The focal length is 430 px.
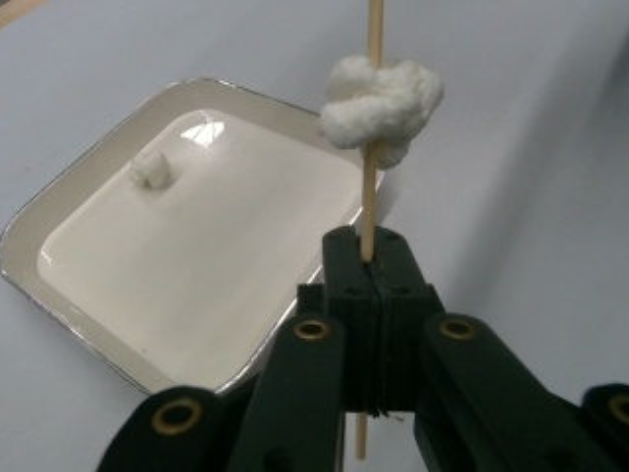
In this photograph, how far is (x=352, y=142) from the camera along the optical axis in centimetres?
9.1

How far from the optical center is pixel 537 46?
25.8 centimetres

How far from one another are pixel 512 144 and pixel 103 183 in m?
0.221

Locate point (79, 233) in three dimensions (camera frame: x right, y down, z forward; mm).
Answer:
(-123, -2, 222)

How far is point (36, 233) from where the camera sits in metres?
0.217

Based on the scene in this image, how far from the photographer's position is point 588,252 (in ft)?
0.592

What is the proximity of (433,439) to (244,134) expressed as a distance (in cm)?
20.7

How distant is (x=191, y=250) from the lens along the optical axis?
20.7 cm

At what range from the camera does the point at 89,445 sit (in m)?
0.165

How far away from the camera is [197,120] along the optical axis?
258 mm

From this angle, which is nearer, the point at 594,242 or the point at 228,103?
the point at 594,242

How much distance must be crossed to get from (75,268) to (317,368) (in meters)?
0.189

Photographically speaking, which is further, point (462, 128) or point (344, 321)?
point (462, 128)

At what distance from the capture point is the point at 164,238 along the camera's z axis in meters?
0.213

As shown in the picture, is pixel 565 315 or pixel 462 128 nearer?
pixel 565 315

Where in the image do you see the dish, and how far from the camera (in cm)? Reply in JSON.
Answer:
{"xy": [4, 258], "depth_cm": 20.0}

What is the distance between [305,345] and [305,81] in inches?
9.15

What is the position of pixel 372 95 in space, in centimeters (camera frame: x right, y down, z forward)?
(1.2, -2.9, 8.9)

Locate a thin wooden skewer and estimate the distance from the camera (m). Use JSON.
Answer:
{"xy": [368, 207], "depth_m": 0.098}
